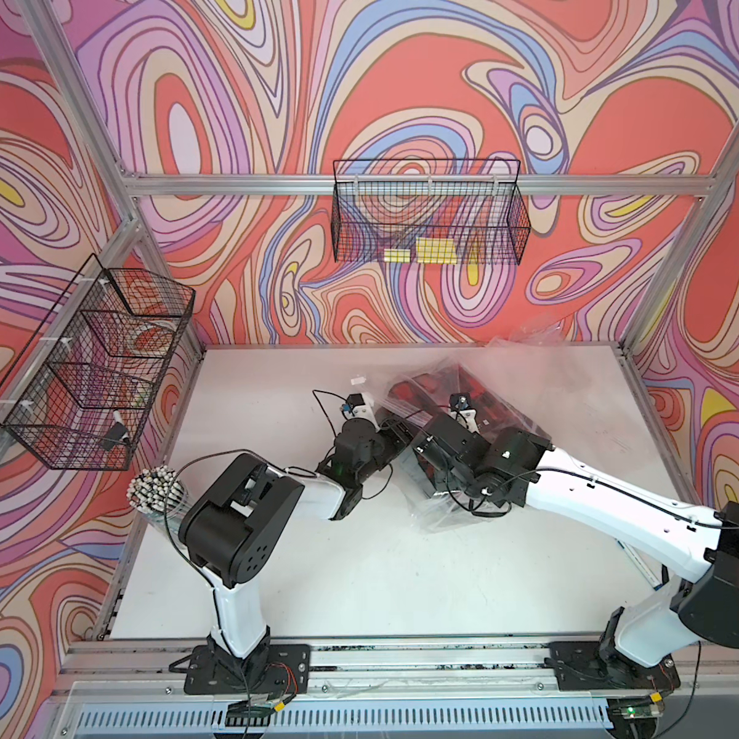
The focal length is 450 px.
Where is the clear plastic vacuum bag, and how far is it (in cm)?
(464, 436), 57.8 cm
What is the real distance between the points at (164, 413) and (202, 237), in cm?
43.0
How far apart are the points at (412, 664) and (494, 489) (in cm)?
43.9
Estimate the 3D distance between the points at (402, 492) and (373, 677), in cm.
30.0
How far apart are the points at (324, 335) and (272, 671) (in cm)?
79.4
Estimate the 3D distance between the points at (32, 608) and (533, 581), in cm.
85.4
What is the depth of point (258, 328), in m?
1.22
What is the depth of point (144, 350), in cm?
82.4
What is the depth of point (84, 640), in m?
0.81
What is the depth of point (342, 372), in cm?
111.5
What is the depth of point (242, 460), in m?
0.56
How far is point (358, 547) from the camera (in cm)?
87.9
